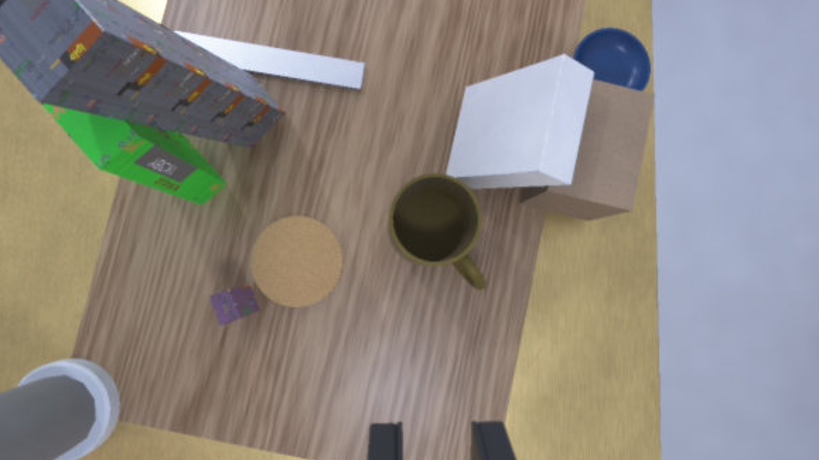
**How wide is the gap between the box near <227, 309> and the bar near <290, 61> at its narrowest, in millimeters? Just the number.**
207

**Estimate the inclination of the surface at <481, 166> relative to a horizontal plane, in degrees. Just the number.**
62

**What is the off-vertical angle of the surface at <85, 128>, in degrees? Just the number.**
90

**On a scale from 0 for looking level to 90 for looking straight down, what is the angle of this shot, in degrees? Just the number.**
85

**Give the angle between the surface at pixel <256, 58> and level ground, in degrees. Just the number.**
0

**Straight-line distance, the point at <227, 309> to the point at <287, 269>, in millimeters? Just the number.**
83

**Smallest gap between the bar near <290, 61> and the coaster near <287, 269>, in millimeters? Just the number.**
133

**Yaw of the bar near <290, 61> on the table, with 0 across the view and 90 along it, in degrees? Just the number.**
9

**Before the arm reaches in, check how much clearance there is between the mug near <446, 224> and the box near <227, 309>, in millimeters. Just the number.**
141

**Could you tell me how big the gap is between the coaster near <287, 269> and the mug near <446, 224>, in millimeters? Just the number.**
48

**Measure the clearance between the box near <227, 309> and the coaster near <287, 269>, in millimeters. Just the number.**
7

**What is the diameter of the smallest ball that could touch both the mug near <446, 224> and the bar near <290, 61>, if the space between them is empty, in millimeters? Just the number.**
113

